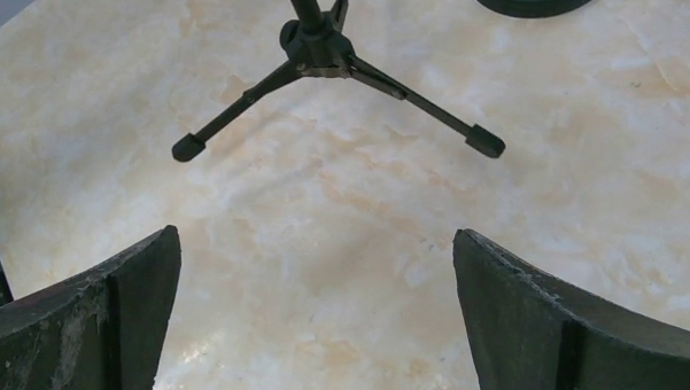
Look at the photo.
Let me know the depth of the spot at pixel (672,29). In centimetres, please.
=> 33.8
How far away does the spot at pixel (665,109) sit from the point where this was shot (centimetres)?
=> 31.6
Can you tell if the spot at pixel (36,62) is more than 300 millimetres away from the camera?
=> yes
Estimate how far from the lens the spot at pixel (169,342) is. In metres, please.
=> 0.336
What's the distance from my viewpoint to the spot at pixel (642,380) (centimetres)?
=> 6.4
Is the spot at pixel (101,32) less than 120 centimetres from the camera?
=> yes
